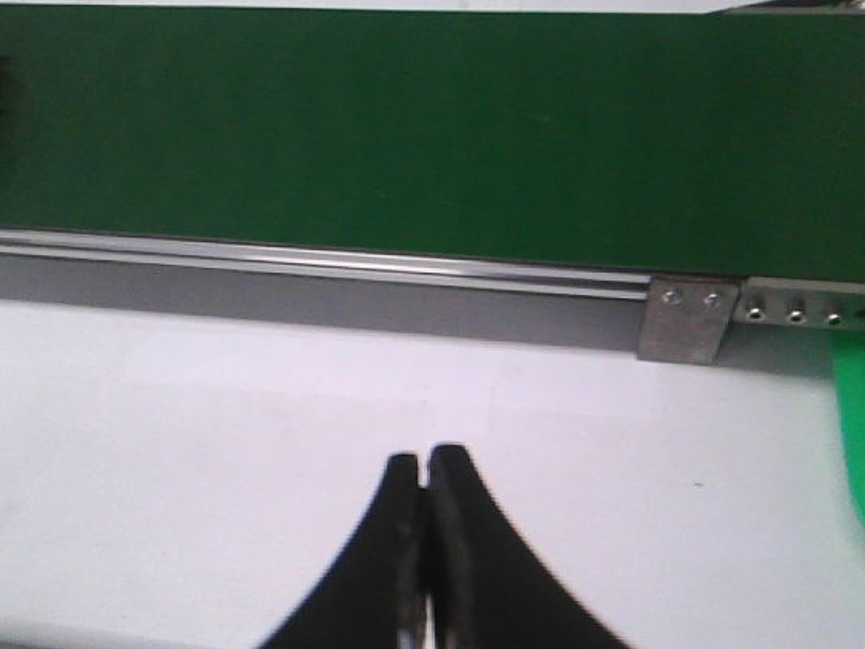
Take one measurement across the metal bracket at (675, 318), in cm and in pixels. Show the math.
Actual size ~ 3.4 cm
Edge pixels: (643, 316), (729, 323)
Size in pixels = sqrt((729 - 643)**2 + (323 - 316)**2) = 86 px
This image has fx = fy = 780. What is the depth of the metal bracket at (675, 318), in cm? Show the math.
Depth = focal length * actual size / size in pixels = 780 * 3.4 / 86 = 30.8 cm
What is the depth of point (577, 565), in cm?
32.1
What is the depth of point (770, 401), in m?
0.350
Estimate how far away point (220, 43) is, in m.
0.405
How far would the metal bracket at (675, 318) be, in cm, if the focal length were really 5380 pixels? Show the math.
Depth = focal length * actual size / size in pixels = 5380 * 3.4 / 86 = 212.7 cm
